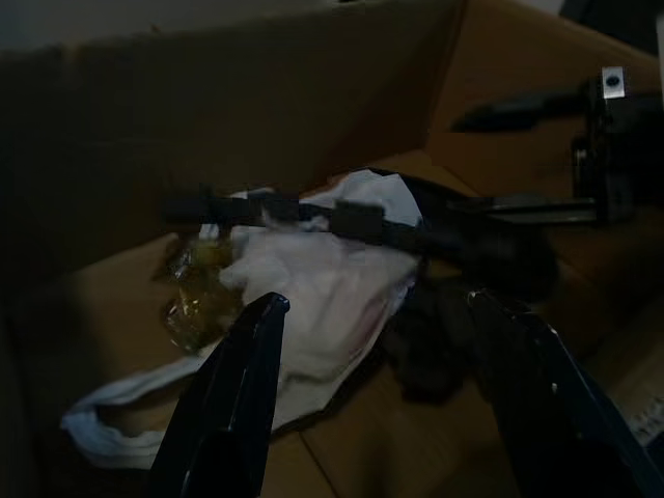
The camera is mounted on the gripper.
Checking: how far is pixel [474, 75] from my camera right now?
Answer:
~39.3 centimeters.
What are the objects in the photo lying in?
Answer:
They are lying in an open cardboard box in dim light.
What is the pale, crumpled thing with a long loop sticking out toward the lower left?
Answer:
a white bag with a handle
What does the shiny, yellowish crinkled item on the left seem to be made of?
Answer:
It seems to be made of thin, shiny plastic.
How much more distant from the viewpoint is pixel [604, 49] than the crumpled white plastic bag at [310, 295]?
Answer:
~4.8 centimeters.
